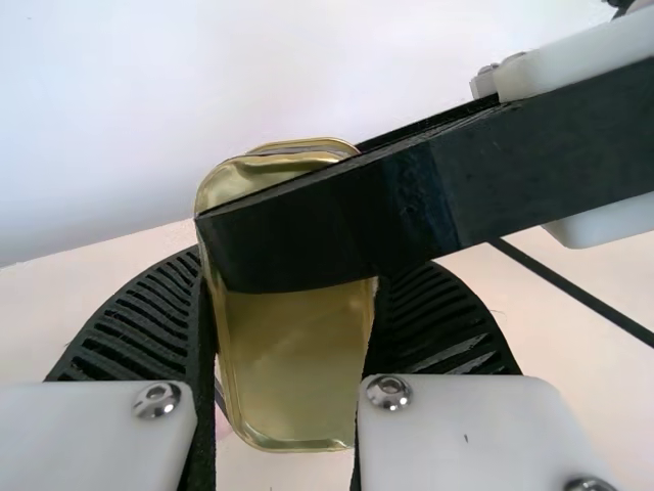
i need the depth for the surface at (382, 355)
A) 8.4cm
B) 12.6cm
A) 8.4cm
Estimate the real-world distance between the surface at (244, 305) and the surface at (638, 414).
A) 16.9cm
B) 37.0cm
B) 37.0cm
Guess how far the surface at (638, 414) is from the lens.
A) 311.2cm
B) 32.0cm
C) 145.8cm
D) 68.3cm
B) 32.0cm
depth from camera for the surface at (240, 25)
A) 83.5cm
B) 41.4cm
B) 41.4cm
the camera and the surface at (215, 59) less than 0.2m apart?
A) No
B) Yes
A) No
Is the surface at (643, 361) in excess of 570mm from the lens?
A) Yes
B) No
B) No
